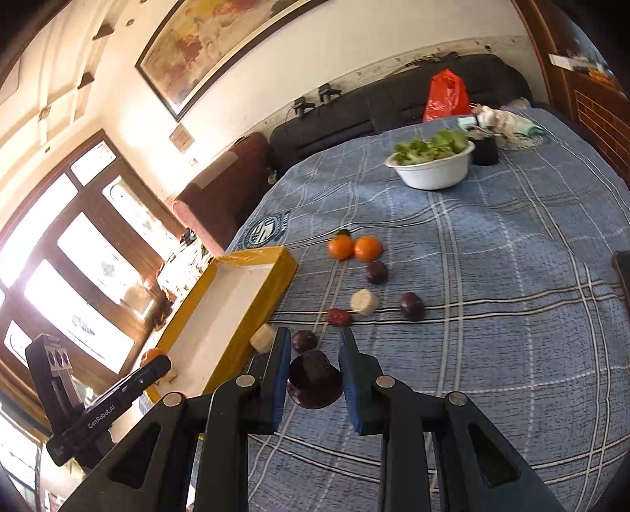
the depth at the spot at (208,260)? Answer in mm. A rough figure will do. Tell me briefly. Around 1754 mm.
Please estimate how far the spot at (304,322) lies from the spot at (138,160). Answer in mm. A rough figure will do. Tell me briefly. Around 3591 mm.
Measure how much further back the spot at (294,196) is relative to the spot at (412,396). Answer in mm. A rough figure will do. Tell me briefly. Roughly 543 mm farther from the camera.
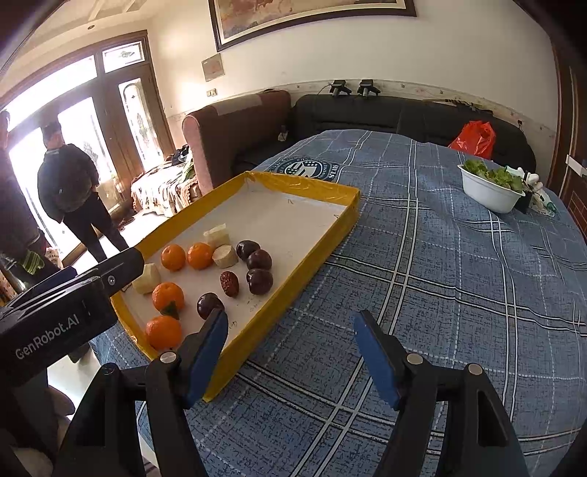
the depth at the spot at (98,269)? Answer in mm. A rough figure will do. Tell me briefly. Around 82 mm.
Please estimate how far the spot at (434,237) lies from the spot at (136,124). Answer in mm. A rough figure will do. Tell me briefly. Around 3450 mm.
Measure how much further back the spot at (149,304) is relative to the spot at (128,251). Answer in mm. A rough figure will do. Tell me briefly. Roughly 126 mm farther from the camera.
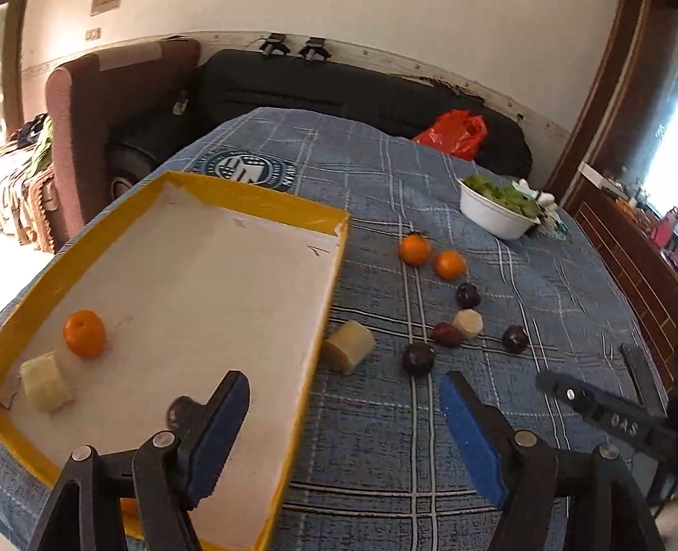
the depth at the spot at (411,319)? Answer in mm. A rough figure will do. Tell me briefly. Around 290 mm.
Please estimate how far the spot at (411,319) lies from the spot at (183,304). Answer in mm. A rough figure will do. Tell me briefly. Around 207 mm.
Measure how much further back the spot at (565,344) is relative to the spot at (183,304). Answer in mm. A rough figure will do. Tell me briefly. Roughly 76 mm farther from the camera.
